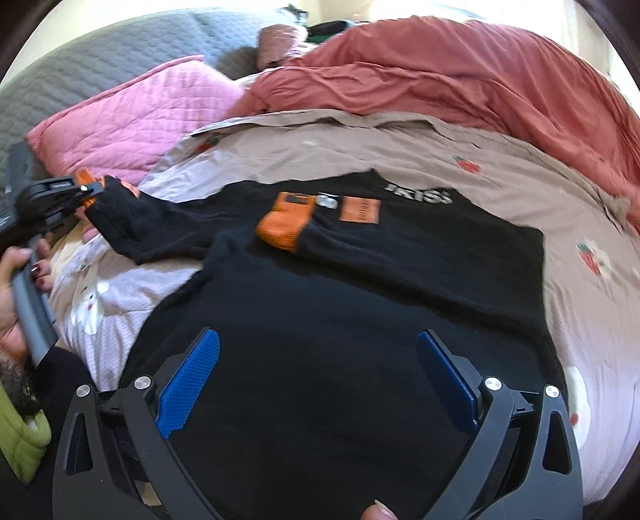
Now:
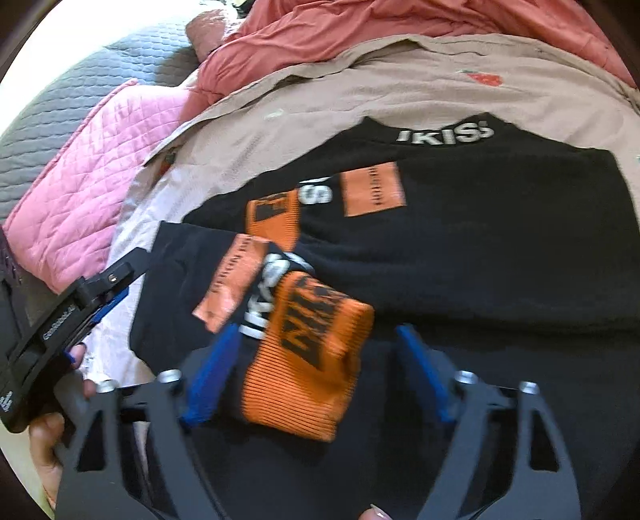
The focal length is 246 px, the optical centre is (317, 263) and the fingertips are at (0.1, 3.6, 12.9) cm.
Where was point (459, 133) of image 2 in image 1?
[426, 195]
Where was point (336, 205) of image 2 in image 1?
[336, 212]
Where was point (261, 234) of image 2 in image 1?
[288, 211]
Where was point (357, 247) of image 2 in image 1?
[341, 234]
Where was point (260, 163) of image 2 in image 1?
[290, 173]
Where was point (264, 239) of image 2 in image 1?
[290, 213]
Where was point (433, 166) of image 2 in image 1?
[402, 209]
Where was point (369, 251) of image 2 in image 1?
[348, 238]
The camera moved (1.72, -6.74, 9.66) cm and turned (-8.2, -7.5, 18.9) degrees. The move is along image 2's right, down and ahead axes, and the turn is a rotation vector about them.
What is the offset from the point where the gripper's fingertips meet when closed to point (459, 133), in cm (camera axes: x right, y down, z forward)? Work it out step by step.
In image 1: (426, 195)
Lens distortion: too large to triangulate
Estimated depth ~ 16.4 cm
Right of the camera ~ 12.2 cm
Down from the camera ~ -11.2 cm
Offset = (right, down, depth) - fingertips = (12.2, -11.2, 16.4) - (0.1, 3.6, 12.9) = (12.1, -14.8, 3.5) cm
Is that point where the fingertips would close? no
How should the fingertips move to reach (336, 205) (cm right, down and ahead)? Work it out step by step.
In image 1: (336, 212)
Lens distortion: small
Corrected for the turn = (336, 212) rotated by (8.2, 7.5, -18.9) degrees = (345, 164)
Parallax in y = 164 - 205 = -41 px
Pixels from centre = 164 - 263 = -99 px
Depth = (focal length * move down - pixels from centre * move ahead) / parallax = (246 * (-6.74) - (-99) * 9.66) / (-41) = (-1658.04 - (-956.34)) / (-41) = -701.7 / (-41) = 17.1 cm
Right of the camera = (x - centre x) * depth / focal length = (336 - 317) * 17.1 / 246 = 1.3 cm
Down from the camera = (y - centre y) * depth / focal length = (205 - 263) * 17.1 / 246 = -4.0 cm
Offset = (right, down, depth) - fingertips = (1.3, -4.0, 17.1) - (0.1, 3.6, 12.9) = (1.2, -7.6, 4.2) cm
Is that point where the fingertips would close? no
